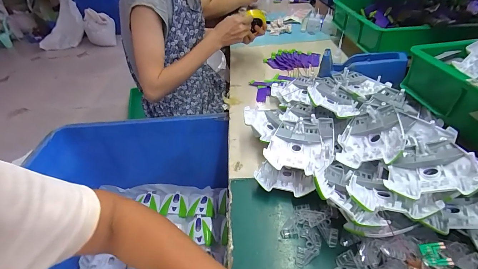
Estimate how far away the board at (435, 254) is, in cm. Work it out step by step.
Opposite edges: (418, 244), (454, 265)
Actual size ≈ 4.8 cm
Apparent size = sqrt((454 - 418)^2 + (265 - 244)^2) = 42 px
Focal length ≈ 250 px
Depth = focal length * actual size / apparent size = 250 * 4.8 / 42 = 28.6 cm
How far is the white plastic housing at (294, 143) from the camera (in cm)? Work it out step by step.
Opposite edges: (263, 149), (333, 149)
Actual size ≈ 12.5 cm
Apparent size = 333 - 263 = 70 px
Depth = focal length * actual size / apparent size = 250 * 12.5 / 70 = 44.6 cm
